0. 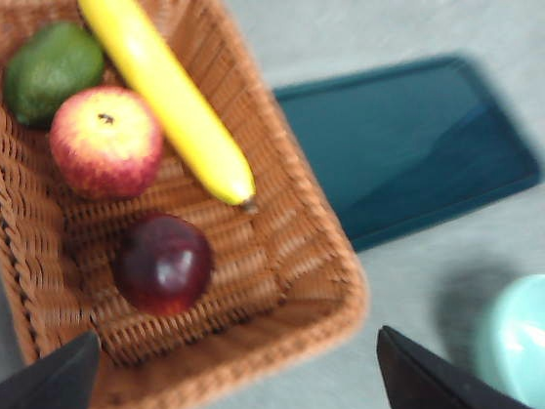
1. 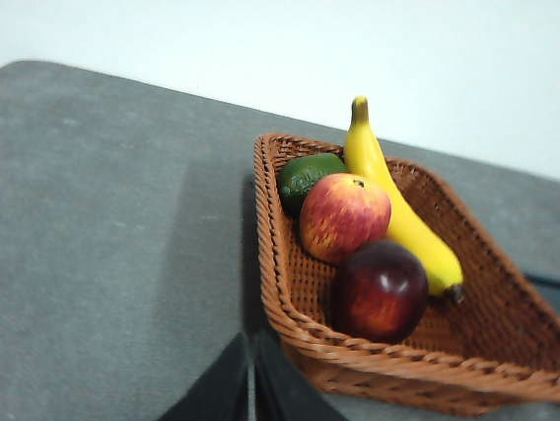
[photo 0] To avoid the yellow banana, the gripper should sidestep right.
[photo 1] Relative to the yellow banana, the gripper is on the left.
